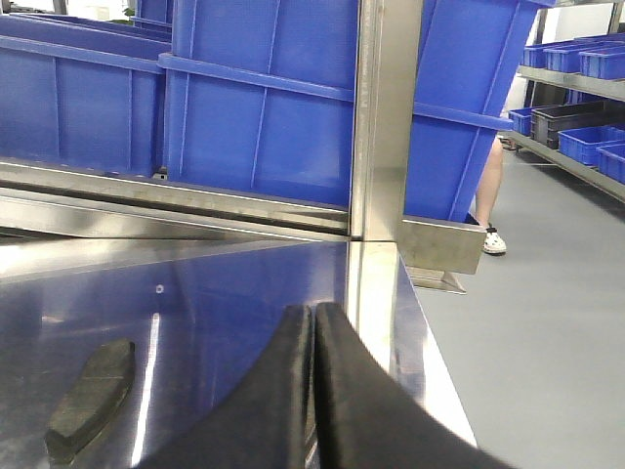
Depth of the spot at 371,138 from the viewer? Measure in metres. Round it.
The depth is 0.59 metres.
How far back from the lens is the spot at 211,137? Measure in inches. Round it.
Around 26 inches.
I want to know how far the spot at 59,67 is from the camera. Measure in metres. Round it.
0.66 metres from the camera.
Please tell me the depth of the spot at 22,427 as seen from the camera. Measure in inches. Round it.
Depth: 12 inches.
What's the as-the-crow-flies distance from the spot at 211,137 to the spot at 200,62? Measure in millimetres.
Estimated: 101 millimetres.
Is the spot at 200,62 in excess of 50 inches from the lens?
no
